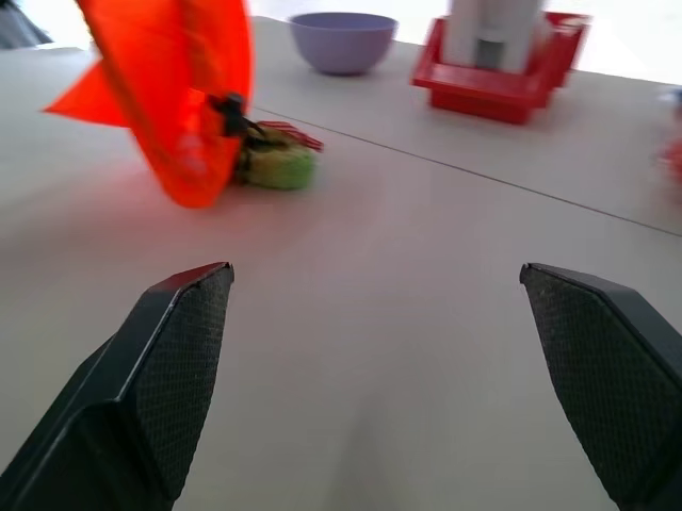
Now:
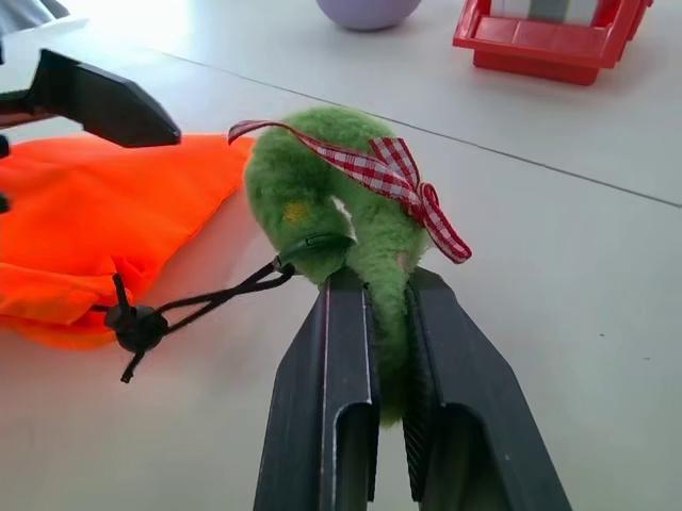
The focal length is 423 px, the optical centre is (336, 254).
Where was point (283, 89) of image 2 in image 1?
[260, 111]
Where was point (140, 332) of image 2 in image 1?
moved
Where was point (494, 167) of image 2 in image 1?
[440, 174]
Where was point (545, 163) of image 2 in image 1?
[482, 173]
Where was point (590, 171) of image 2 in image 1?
[519, 180]
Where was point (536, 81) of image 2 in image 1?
[480, 118]
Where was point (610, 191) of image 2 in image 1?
[534, 193]
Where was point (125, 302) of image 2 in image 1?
moved
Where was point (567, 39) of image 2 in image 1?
[504, 85]
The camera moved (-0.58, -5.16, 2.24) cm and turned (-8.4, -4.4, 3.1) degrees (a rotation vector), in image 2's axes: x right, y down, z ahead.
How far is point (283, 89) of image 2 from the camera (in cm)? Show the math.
In image 1: (260, 111)
Lens distortion: small
Without the rotation = (260, 111) rotated by (8.4, 4.4, -3.1) degrees = (280, 44)
Parallax in y = 44 − 89 = -45 px
Pixels from centre = 44 − 254 = -210 px
Depth = (focal length × move down − pixels from centre × move ahead) / parallax = (423 × (-5.16) − (-210) × 2.24) / (-45) = (-2182.68 − (-470.4)) / (-45) = -1712.28 / (-45) = 38.1 cm
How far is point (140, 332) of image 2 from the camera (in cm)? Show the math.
In image 1: it moved, so can't triangulate
Depth ≈ 14.8 cm
